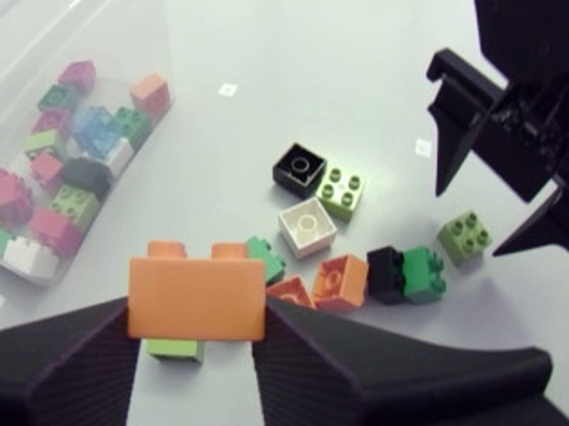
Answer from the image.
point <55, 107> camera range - 21.2 cm
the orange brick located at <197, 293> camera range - 9.2 cm
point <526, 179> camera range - 17.4 cm
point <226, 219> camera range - 31.8 cm
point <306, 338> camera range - 6.9 cm
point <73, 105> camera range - 23.1 cm
